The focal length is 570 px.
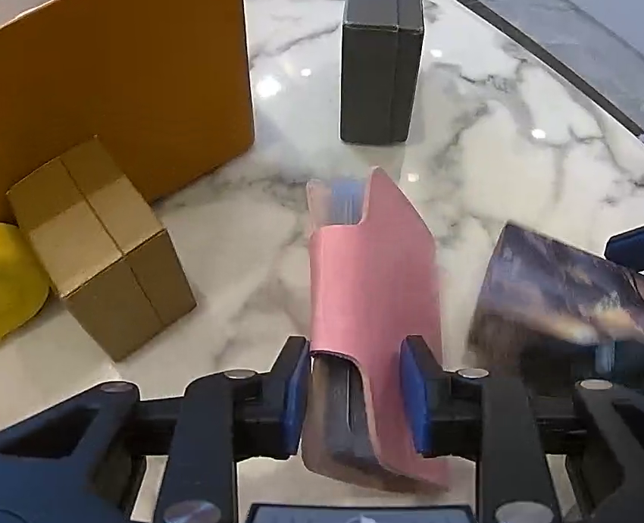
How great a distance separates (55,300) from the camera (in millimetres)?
243

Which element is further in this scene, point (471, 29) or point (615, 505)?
point (471, 29)

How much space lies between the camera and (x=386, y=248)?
16.8 centimetres

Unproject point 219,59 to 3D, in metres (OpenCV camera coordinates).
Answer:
(-0.045, -0.086, 0.230)

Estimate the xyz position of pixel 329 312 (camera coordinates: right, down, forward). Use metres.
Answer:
(0.002, 0.014, 0.150)

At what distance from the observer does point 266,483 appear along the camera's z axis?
0.200m

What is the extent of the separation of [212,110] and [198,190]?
4.2 centimetres

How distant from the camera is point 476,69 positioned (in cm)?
31.3

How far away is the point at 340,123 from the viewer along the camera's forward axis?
271mm

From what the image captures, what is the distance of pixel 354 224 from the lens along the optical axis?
0.162 metres

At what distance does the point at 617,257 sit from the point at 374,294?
0.366ft

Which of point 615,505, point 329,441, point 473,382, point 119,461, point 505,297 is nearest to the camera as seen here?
point 615,505

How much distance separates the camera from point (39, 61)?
179 mm

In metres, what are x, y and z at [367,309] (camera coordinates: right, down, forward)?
(0.012, 0.013, 0.151)

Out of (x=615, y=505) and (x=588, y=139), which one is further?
(x=588, y=139)

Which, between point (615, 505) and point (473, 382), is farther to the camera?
point (473, 382)

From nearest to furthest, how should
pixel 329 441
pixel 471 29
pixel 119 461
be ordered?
1. pixel 119 461
2. pixel 329 441
3. pixel 471 29

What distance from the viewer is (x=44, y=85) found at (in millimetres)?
188

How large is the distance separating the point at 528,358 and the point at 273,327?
0.337 ft

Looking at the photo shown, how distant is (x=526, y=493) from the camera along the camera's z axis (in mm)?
65

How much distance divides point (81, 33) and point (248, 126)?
103 millimetres

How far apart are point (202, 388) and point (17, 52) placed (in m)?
0.147

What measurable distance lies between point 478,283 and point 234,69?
0.142 meters
